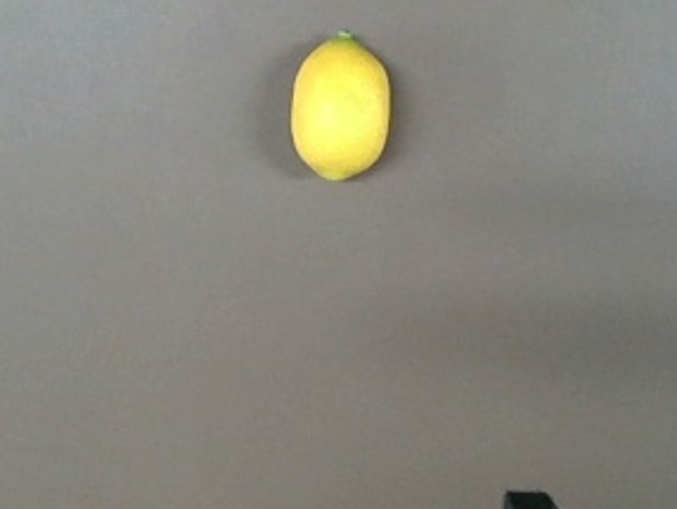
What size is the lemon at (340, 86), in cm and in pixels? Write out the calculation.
True span ≈ 9.2 cm
Opposite edges: (340, 31), (340, 178)
Apparent span = 178 - 31 = 147 px
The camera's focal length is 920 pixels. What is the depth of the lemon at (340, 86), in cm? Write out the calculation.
Distance from the camera = focal length * true span / apparent span = 920 * 9.2 / 147 = 57.6 cm
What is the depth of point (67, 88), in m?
0.614
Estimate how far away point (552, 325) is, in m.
0.629
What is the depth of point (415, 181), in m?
0.619
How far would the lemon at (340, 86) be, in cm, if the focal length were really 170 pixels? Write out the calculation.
Distance from the camera = focal length * true span / apparent span = 170 * 9.2 / 147 = 10.6 cm
